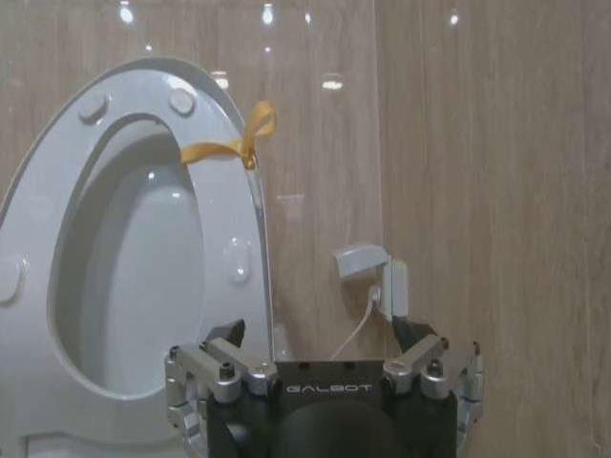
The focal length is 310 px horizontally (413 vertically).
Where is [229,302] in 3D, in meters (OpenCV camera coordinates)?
(-0.099, 0.066, 0.386)

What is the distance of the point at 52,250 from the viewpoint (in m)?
0.408

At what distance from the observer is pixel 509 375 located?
0.397m

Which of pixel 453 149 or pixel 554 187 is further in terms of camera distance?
pixel 453 149

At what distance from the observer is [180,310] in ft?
1.572

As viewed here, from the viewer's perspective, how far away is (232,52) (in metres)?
0.786

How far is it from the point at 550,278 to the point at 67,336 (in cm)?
58.7

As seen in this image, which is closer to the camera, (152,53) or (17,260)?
(17,260)

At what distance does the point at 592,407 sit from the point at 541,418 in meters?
0.067

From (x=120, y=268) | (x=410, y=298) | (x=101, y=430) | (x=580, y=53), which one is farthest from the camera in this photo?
(x=410, y=298)

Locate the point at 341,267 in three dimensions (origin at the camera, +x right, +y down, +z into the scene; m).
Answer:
(0.073, 0.059, 0.702)

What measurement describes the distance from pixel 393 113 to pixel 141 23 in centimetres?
65.0

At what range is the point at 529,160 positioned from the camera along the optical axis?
348mm

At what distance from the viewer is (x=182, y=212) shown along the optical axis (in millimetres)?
502

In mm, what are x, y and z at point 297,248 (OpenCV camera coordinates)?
(-28, 29, 754)

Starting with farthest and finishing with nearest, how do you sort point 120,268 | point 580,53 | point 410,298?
point 410,298 > point 120,268 > point 580,53

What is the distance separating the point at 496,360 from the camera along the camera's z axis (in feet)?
1.378

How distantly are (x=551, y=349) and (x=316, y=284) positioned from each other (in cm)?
48.4

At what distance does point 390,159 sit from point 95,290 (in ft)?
2.105

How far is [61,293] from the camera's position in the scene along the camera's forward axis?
41.0 cm

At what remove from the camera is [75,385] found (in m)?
0.384

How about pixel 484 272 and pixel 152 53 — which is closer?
pixel 484 272

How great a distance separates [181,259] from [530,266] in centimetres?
47.7
